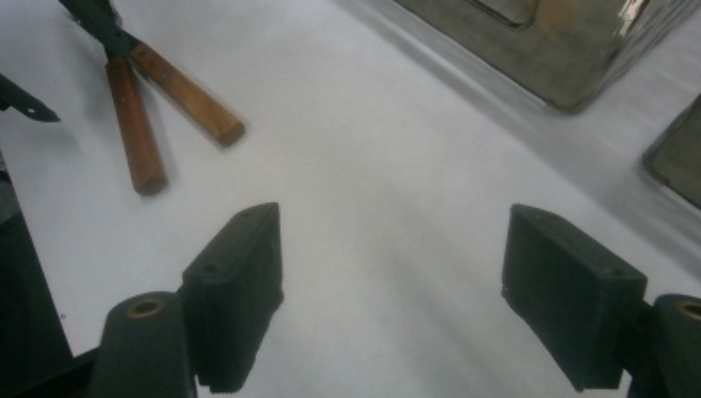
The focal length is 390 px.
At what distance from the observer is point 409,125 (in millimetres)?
193

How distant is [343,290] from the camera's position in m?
0.165

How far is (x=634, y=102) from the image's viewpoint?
17.6cm

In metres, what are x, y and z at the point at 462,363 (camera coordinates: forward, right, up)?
(0.145, 0.043, -0.063)

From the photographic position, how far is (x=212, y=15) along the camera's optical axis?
25.4 centimetres

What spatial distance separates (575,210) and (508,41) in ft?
0.268

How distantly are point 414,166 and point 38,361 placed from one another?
208 millimetres

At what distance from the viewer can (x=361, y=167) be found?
18.7 centimetres

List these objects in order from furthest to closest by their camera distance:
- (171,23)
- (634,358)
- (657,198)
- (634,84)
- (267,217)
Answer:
(171,23) → (634,84) → (657,198) → (267,217) → (634,358)

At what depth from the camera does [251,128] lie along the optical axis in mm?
209

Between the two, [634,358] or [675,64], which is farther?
[675,64]

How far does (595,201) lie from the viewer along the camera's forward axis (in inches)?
6.33

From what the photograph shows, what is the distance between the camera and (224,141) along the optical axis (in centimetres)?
20.2

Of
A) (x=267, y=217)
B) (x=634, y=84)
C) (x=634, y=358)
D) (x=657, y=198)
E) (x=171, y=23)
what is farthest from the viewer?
(x=171, y=23)

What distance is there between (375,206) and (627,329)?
0.391 feet

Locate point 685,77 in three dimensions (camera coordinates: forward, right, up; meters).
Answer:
(0.176, 0.156, 0.057)

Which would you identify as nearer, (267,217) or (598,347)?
(598,347)

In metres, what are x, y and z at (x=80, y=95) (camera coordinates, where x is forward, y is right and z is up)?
(0.245, -0.170, 0.065)

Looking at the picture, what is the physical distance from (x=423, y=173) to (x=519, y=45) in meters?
0.071

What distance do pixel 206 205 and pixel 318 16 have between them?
0.132 m

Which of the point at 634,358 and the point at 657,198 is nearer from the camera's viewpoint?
the point at 634,358

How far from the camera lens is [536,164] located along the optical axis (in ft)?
0.565

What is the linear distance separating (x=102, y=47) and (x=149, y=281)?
0.176m
